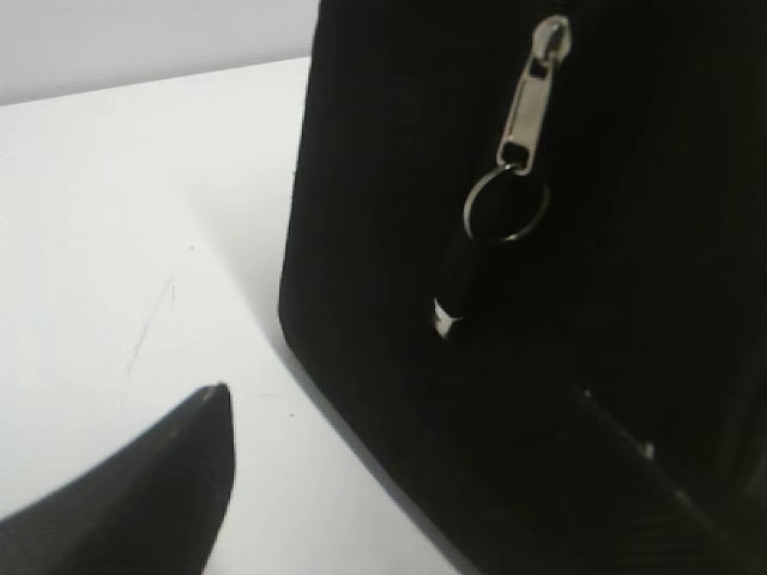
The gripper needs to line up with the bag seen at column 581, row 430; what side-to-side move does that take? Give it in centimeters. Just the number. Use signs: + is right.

+3

